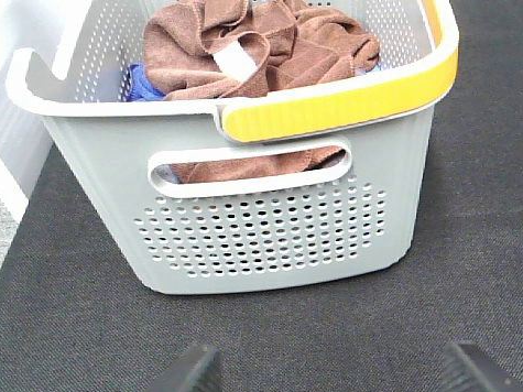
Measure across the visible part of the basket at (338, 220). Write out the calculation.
True size ≈ 22.6 cm
Opposite edges: (58, 147), (426, 147)
Size in pixels = 426 - 58 = 368 px
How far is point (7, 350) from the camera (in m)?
0.414
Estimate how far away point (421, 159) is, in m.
0.368
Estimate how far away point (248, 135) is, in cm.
30.0
